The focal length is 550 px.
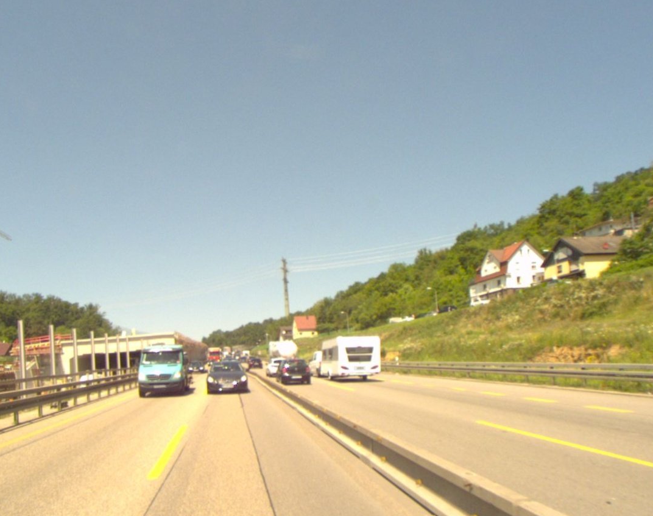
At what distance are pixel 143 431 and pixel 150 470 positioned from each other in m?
4.76

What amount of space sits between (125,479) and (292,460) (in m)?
2.73

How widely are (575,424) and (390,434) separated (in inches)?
165

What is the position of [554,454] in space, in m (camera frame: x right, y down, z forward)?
(3.51, 3.15, 9.17)

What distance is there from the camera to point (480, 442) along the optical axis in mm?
10161

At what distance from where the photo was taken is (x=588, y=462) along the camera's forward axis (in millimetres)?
8517

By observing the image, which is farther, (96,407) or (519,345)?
(519,345)

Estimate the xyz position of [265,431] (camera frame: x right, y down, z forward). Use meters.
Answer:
(-1.43, 3.89, 12.10)

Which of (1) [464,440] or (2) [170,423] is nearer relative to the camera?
(1) [464,440]

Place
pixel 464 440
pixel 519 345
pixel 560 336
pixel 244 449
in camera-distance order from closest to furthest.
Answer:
1. pixel 244 449
2. pixel 464 440
3. pixel 560 336
4. pixel 519 345

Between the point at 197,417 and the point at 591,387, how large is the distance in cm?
1468

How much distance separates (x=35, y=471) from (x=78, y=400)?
12564 millimetres

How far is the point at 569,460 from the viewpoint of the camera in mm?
8512

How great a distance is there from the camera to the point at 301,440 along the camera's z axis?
10546 millimetres

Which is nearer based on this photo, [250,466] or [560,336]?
[250,466]

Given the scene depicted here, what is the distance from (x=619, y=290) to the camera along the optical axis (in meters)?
56.7

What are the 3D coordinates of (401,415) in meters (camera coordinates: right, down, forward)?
(1.85, 4.15, 14.69)

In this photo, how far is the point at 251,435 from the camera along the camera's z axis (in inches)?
443

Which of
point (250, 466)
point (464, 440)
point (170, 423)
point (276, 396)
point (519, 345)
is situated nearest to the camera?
point (250, 466)

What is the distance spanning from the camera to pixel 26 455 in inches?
359

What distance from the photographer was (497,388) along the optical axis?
23.8 metres

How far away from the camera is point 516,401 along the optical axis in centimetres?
1808

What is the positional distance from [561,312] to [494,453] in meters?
54.7
